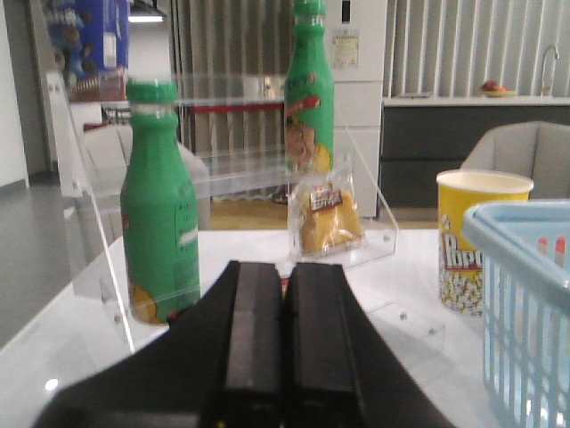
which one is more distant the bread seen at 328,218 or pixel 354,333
the bread seen at 328,218
